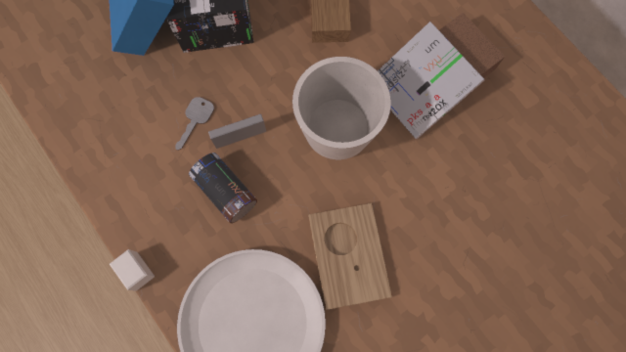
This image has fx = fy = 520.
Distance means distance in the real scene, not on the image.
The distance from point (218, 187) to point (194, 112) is 9.5 cm.
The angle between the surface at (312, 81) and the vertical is 8°.
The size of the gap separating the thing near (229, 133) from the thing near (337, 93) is 3.3 cm.
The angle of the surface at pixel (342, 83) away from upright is 8°.
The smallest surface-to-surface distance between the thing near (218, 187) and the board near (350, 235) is 5.0 cm.
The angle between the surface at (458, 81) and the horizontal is 25°.
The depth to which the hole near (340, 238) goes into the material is 0.7 cm.
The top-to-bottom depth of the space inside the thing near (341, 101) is 6.6 cm.
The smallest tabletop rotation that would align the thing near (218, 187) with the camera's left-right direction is 48°.
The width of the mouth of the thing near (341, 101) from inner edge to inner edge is 7.6 cm.
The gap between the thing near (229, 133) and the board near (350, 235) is 9.5 cm.
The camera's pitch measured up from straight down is 14°.
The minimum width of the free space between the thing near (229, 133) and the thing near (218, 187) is 1.0 cm.
